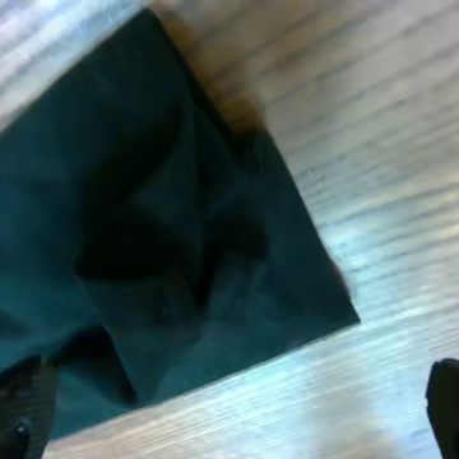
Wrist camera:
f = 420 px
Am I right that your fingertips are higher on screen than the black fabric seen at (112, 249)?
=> no
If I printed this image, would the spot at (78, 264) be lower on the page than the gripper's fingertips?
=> no
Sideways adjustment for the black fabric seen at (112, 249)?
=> 5.1 centimetres left
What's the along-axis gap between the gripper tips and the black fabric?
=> 7.3 centimetres
